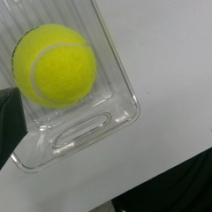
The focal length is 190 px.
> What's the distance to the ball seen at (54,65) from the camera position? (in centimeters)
Roughly 12.7 cm.
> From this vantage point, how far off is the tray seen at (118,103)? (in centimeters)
Looks like 21.9 cm.
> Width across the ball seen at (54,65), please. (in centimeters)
5.9 cm, roughly.
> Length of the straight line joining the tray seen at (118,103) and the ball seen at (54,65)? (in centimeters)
My estimate is 10.6 cm.
